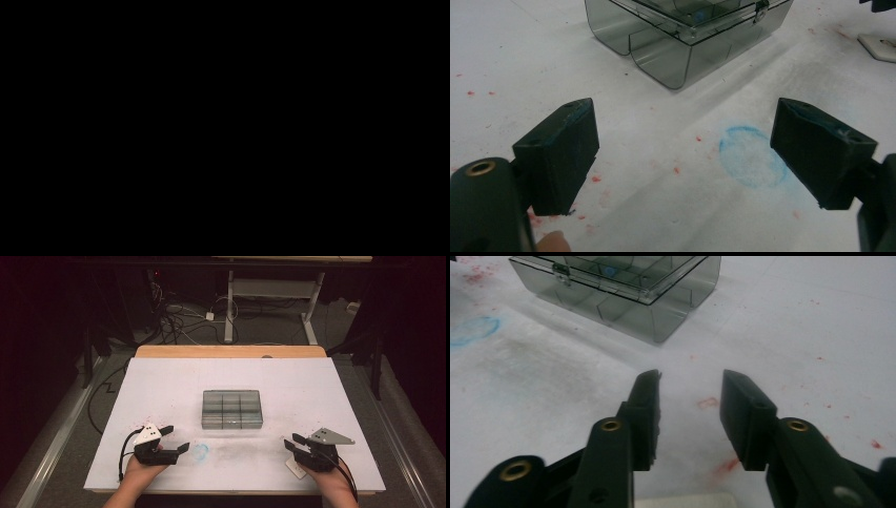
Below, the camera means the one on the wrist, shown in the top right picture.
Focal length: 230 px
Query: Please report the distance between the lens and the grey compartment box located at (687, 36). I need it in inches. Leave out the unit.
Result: 5.9
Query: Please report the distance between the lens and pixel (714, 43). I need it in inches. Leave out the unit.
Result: 6.9
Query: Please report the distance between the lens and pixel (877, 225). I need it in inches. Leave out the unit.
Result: 2.2
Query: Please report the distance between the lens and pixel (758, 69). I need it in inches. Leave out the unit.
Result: 8.8
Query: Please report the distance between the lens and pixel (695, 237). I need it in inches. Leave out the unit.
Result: 4.5
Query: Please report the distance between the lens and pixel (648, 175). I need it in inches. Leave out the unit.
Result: 5.2
